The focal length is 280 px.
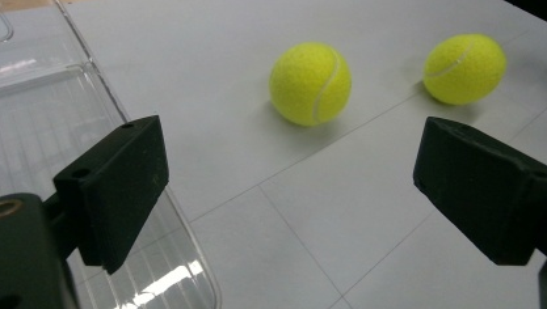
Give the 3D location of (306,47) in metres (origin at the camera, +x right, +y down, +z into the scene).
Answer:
(0.024, -0.080, 0.211)

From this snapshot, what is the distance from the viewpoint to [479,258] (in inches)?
7.94

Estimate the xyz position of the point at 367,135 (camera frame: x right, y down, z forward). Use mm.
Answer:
(85, -17, 255)

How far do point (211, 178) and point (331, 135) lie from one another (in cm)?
11.0

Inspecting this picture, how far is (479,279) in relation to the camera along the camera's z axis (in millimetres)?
193

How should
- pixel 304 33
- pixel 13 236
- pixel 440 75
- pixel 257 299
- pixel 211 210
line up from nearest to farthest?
pixel 13 236 < pixel 257 299 < pixel 211 210 < pixel 440 75 < pixel 304 33

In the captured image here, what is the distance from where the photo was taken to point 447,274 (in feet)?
0.63

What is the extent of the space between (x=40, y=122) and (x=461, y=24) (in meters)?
0.53

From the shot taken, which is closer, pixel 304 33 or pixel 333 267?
pixel 333 267

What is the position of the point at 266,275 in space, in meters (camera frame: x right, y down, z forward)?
(-0.004, 0.074, 0.172)

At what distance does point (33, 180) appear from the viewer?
0.18 m

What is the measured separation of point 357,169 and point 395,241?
61 mm

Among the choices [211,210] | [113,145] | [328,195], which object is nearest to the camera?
[113,145]

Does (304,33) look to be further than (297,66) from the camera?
Yes

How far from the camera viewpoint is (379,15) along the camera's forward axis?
0.39 meters

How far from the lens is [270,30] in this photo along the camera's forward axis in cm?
33.0

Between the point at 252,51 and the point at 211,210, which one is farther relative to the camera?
the point at 252,51

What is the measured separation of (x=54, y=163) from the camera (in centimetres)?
19.2

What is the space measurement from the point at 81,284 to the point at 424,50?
413 mm

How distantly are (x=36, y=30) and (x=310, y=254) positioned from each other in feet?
1.07

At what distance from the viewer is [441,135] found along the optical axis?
0.270 ft

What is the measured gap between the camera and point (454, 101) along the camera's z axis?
0.28m

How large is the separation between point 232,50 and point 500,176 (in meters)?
0.28
